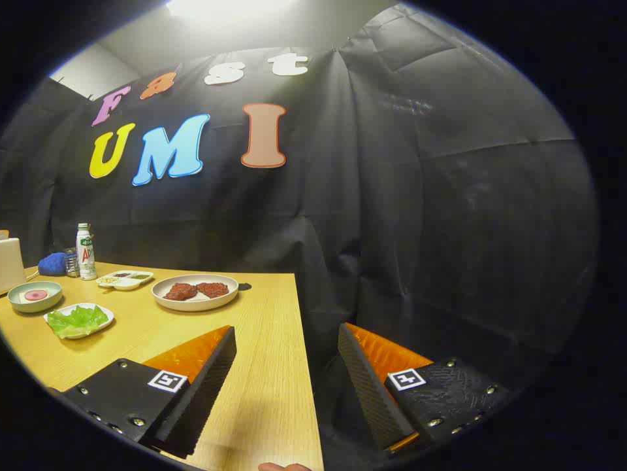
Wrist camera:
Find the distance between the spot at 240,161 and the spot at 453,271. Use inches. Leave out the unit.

31.9

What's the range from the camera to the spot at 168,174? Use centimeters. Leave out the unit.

63.6

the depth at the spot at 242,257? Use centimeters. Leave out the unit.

68.0

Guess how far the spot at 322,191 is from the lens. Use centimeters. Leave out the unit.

66.2

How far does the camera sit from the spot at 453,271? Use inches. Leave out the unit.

20.7

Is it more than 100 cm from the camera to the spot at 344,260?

Nope

